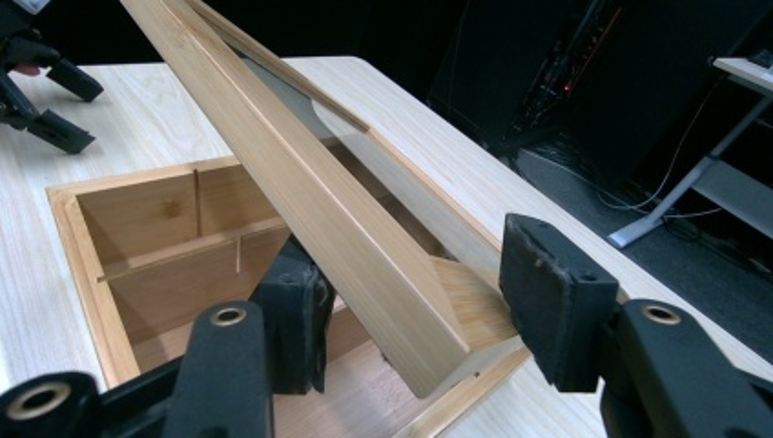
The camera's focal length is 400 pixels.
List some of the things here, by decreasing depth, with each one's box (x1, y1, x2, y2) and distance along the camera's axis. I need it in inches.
white desk: [609, 58, 773, 248]; 61.5 in
white desk: [0, 58, 773, 436]; 16.6 in
open wooden box: [49, 146, 525, 436]; 11.5 in

